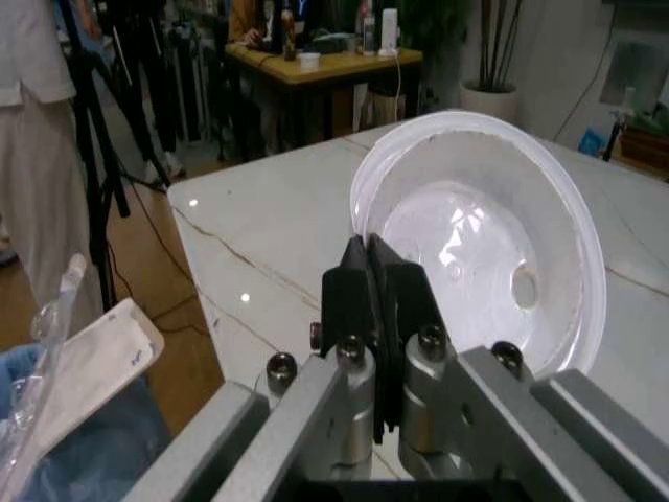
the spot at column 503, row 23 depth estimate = 2.24 m.
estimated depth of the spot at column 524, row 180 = 0.16 m.
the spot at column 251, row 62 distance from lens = 1.76 m.
